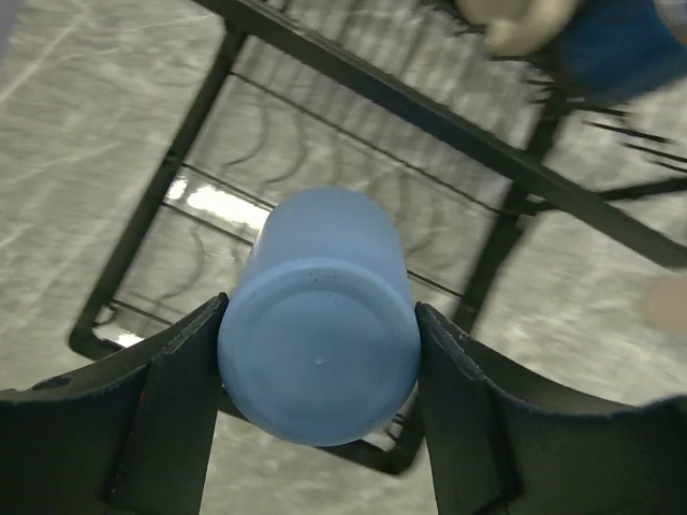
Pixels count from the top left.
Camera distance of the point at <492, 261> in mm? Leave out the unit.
380
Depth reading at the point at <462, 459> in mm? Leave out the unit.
87
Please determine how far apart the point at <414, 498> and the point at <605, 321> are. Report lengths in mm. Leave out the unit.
280
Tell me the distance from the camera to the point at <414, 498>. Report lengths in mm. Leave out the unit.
418
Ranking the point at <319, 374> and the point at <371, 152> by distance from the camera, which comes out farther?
point at <371, 152>
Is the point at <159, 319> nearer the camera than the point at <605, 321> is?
yes
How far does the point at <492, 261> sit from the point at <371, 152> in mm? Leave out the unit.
151
